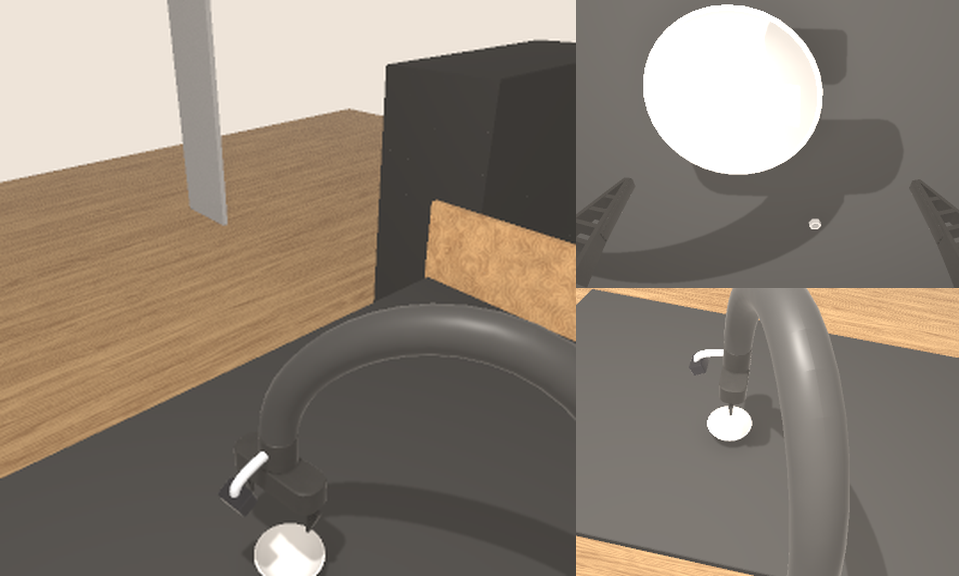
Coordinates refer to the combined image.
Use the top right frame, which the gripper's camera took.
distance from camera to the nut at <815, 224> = 246 millimetres.
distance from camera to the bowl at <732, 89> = 173 millimetres.
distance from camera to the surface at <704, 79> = 170 millimetres.
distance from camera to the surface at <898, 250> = 276 millimetres.
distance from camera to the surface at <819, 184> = 219 millimetres.
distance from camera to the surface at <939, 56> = 158 millimetres.
